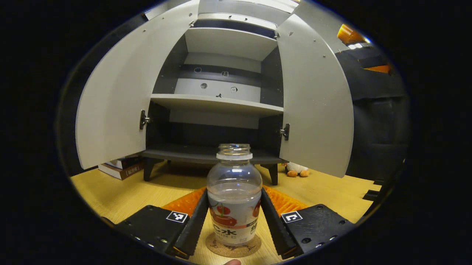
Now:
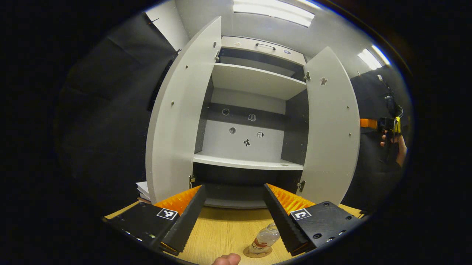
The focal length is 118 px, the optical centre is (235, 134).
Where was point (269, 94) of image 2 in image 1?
[243, 54]
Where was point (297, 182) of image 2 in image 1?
[279, 130]
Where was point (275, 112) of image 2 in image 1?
[250, 70]
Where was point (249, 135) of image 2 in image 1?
[221, 89]
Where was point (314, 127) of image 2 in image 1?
[287, 68]
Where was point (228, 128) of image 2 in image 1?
[200, 84]
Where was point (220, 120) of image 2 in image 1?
[192, 77]
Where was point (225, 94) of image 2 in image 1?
[199, 56]
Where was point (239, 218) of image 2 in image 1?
hidden
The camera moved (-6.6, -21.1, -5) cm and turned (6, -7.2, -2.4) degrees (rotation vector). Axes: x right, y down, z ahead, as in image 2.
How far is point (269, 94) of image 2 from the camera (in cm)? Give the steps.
Same point in image 1: (243, 54)
Lens distortion: too large to triangulate
Estimated depth ≈ 65.5 cm
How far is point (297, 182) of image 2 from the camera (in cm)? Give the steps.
Same point in image 1: (279, 130)
Lens distortion: too large to triangulate
Estimated depth ≈ 44.8 cm
